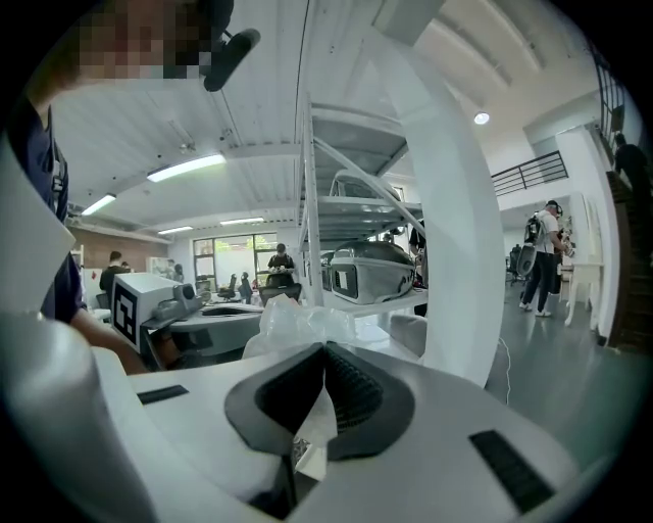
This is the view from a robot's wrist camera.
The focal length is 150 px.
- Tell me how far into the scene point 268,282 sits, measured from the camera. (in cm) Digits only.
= 166.1
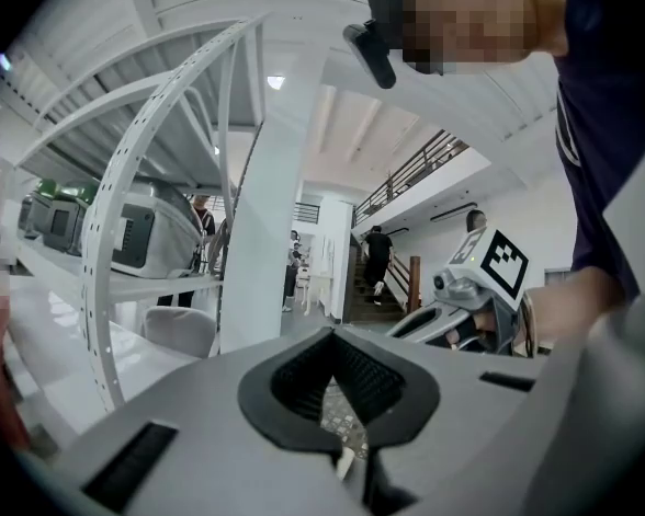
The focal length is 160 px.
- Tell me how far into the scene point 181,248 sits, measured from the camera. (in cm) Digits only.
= 40.6
